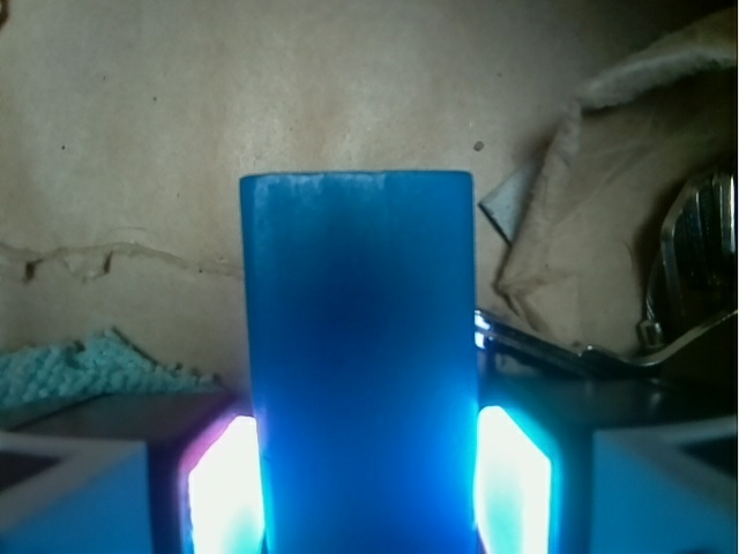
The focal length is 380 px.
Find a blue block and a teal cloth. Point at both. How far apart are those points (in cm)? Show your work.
Blue block: pixel (359, 369), depth ≈ 4.9 cm
Teal cloth: pixel (81, 367), depth ≈ 6.0 cm
Difference across the image ≈ 4.6 cm
Depth difference = 6.0 - 4.9 = 1.1 cm
Distance = sqrt(difference across the image^2 + depth difference^2) = sqrt(4.6^2 + 1.1^2) = 4.7 cm
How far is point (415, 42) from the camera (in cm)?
5.9
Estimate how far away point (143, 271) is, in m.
0.06
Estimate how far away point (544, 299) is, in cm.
6.1
